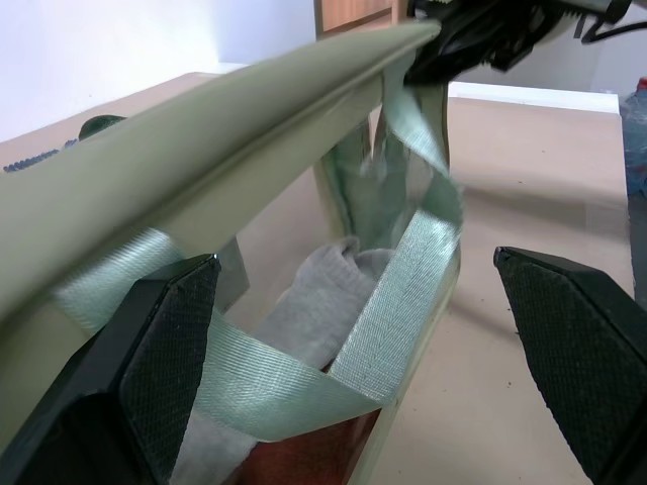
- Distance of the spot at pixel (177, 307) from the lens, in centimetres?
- Approximately 7.4 centimetres.
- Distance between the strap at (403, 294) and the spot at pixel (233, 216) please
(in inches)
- Approximately 3.1 inches.
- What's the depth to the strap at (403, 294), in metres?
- Approximately 0.158 metres.
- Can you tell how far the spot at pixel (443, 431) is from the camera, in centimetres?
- Approximately 19.5 centimetres.
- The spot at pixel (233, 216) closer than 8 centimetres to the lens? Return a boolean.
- False
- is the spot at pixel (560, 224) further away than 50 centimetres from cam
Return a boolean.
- False
